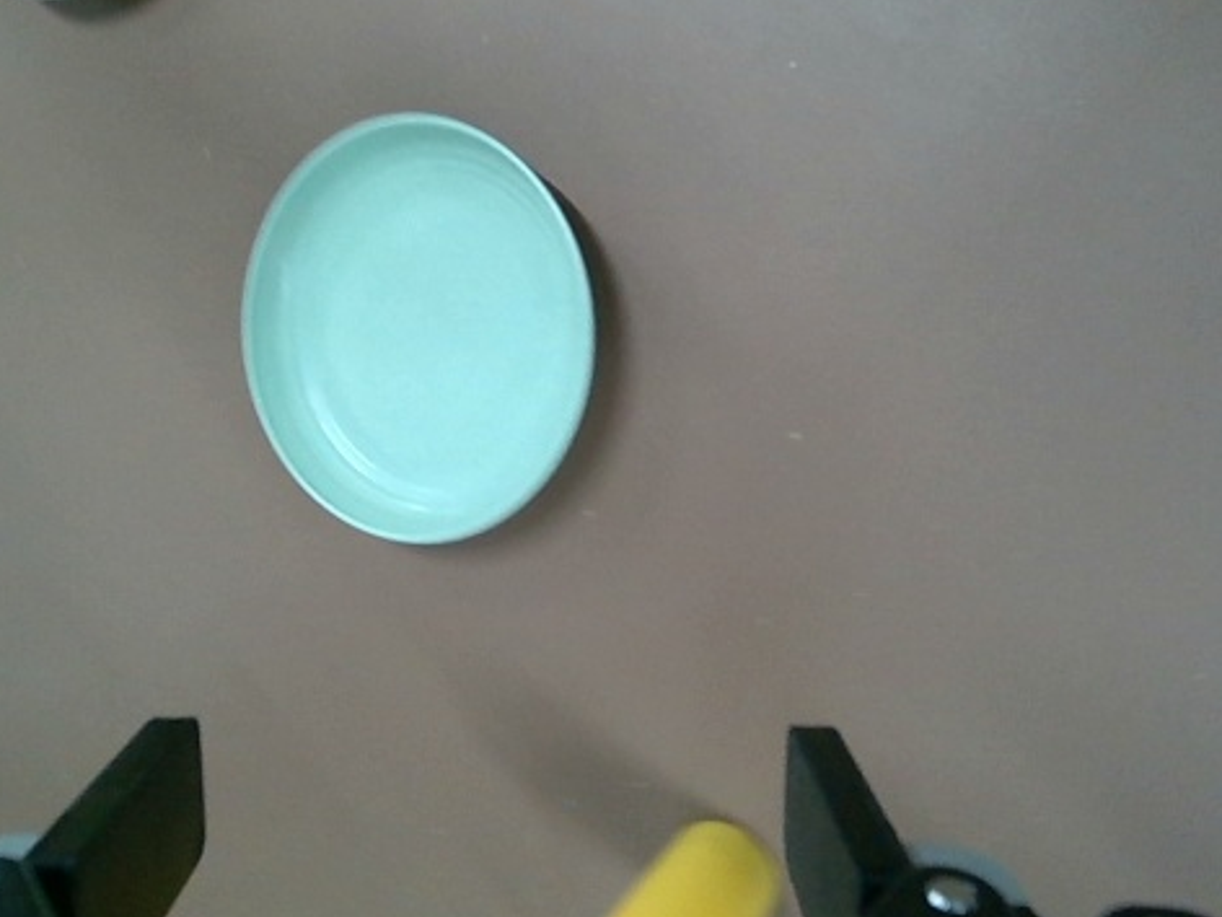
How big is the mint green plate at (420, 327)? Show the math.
Physical size ≈ 19.9 cm
Edge pixels: (419, 115), (419, 542)
Size in the image = 542 − 115 = 427 px
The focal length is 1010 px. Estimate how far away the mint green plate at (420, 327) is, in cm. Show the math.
Depth = focal length × physical size / size in the image = 1010 × 19.9 / 427 = 47.1 cm
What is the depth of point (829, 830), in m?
0.121
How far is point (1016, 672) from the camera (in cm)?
37.7
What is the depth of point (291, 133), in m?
0.529
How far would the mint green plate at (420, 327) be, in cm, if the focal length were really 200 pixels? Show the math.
Depth = focal length × physical size / size in the image = 200 × 19.9 / 427 = 9.3 cm
